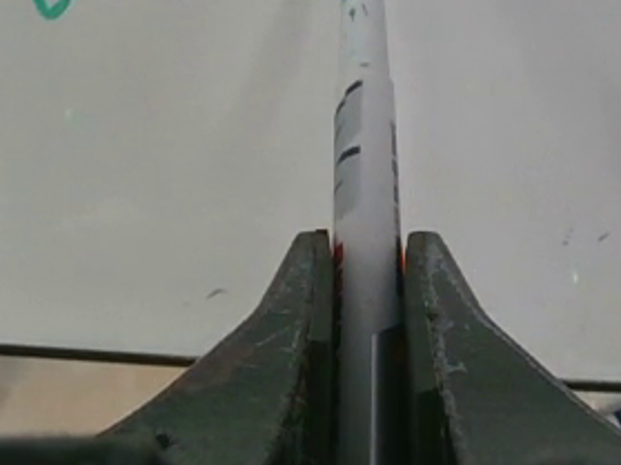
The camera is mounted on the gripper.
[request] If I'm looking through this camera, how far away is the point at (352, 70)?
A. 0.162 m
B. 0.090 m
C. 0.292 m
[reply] A
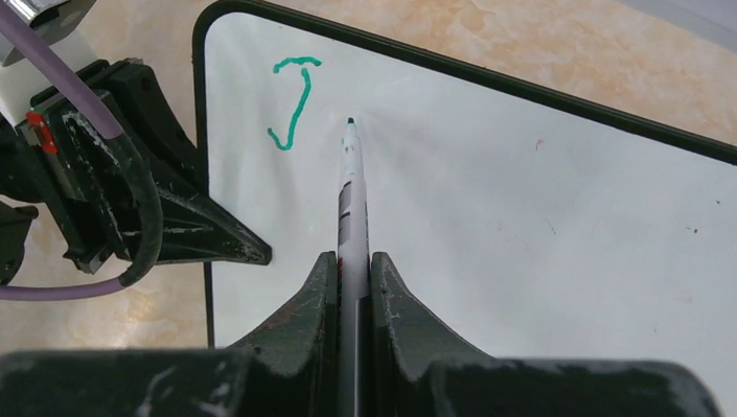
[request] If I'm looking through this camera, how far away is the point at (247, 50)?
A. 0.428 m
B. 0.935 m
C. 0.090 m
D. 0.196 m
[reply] D
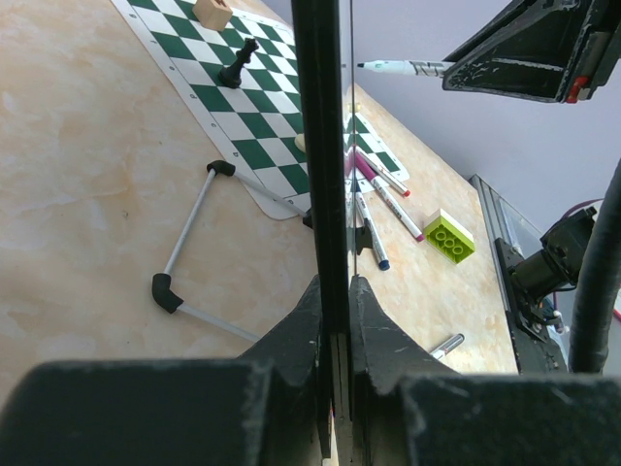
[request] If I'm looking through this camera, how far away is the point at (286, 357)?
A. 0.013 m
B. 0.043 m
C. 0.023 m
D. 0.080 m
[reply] D
